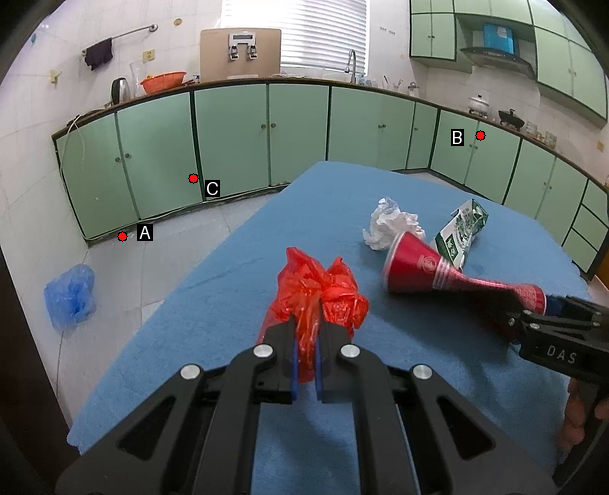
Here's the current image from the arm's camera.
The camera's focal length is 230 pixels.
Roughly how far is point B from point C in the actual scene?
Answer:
approx. 2.411 meters
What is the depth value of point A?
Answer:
approx. 1.172 meters
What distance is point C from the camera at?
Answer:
approx. 1.236 meters
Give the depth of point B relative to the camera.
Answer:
approx. 1.548 meters
